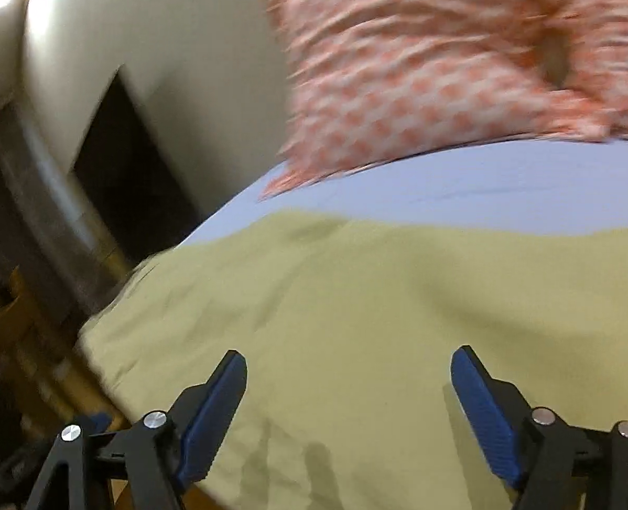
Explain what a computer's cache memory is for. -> Cache memory keeps frequently used data close to the processor so it can be accessed quickly.
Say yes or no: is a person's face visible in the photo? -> No, there isn't one.
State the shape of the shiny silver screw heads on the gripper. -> Round
Please report the distance between the lens and the spot at (213, 285). Measure in mm. Reply in plain English. -> 335 mm, roughly.
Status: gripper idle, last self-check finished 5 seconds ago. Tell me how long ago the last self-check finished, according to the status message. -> 5 seconds ago
Tell me the distance from the camera to the spot at (402, 324). Measure in mm. Reply in plain English. -> The camera is 181 mm from the spot at (402, 324).
Is the spot at (574, 395) more remote from the camera than the spot at (414, 54)? -> No.
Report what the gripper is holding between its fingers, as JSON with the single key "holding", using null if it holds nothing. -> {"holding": null}
